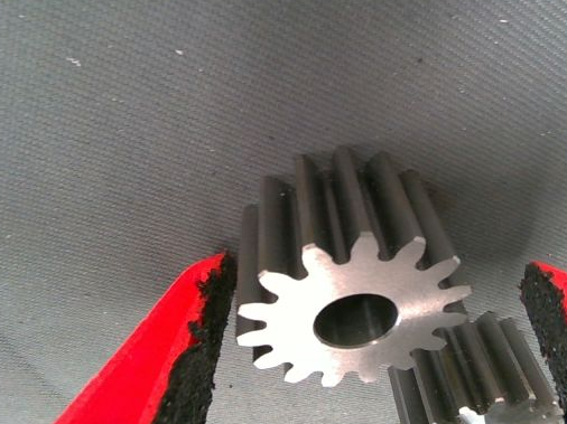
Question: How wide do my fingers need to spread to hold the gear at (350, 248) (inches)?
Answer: 1.4 in

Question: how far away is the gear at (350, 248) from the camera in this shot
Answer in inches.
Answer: 2.6 in

